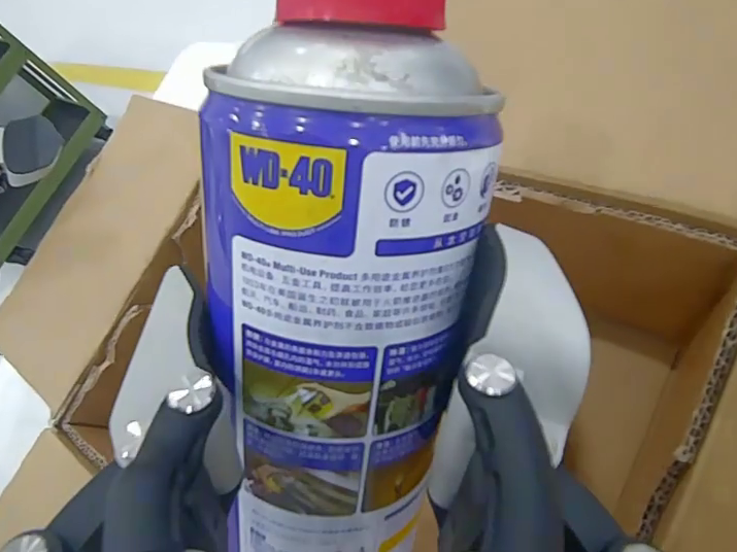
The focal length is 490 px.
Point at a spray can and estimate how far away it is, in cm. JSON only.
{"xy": [352, 230], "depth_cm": 8.3}
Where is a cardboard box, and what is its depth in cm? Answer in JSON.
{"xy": [666, 85], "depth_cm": 20.2}
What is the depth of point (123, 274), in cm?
32.7
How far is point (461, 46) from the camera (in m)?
0.256
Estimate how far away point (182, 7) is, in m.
1.949
